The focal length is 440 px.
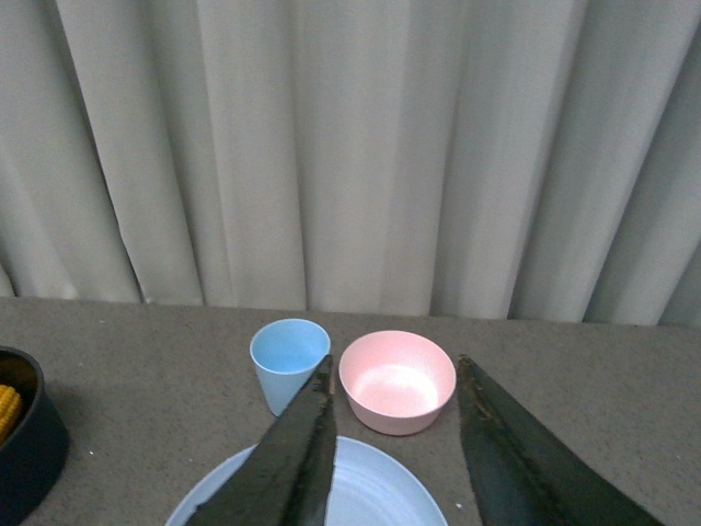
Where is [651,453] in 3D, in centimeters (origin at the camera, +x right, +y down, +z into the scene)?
(29.7, 18.3, 42.8)

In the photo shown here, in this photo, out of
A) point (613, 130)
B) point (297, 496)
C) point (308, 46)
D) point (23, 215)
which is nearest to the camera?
point (297, 496)

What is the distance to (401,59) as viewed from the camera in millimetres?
417

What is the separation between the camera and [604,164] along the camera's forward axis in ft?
1.618

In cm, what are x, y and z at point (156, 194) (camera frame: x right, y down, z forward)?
(-22.8, -8.6, 50.8)

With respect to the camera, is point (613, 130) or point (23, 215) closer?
point (613, 130)

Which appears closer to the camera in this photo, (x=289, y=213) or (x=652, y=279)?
(x=289, y=213)

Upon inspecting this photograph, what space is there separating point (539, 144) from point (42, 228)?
0.611 metres

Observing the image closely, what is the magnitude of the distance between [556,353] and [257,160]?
43.3cm

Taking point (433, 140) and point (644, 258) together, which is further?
point (644, 258)

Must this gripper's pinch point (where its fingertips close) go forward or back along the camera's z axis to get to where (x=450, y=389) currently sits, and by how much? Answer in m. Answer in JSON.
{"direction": "forward", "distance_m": 0.331}

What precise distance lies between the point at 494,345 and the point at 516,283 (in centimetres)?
10.9

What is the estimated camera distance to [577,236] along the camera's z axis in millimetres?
548

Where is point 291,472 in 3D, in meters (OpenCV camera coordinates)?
(-0.009, 0.031, 0.065)

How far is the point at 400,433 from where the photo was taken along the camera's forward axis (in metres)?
0.430

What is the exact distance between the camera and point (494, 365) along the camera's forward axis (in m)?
0.527

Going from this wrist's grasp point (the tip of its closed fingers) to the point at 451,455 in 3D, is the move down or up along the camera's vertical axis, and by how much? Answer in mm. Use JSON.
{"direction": "down", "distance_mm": 158}

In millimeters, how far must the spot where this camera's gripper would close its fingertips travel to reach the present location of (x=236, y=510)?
49

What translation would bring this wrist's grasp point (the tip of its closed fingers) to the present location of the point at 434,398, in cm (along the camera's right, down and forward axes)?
(8.2, 11.7, 36.8)

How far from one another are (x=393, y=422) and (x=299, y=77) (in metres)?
0.365

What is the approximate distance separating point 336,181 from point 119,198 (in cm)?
25.3

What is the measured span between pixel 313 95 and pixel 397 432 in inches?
14.13

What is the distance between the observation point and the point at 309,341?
1.506ft

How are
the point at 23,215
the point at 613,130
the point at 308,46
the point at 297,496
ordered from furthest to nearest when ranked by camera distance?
the point at 23,215
the point at 613,130
the point at 308,46
the point at 297,496

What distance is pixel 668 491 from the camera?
39.4 centimetres

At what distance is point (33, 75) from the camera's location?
1.456 ft

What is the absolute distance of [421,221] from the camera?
53.3 cm
